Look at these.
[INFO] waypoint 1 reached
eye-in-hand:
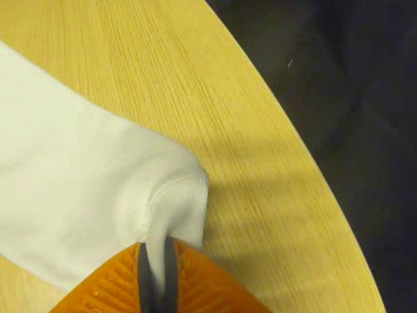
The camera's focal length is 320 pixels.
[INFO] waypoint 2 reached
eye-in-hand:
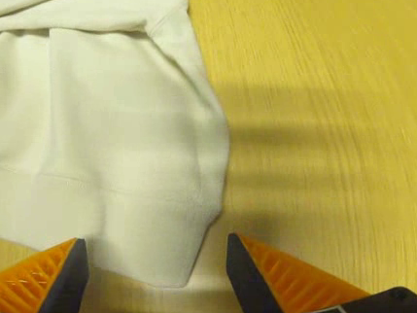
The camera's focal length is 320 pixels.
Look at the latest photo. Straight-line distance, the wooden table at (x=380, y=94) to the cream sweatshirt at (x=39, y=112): 248 mm.
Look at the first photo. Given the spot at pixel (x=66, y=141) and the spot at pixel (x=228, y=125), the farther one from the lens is the spot at pixel (x=228, y=125).
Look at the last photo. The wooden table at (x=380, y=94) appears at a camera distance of 203 mm.
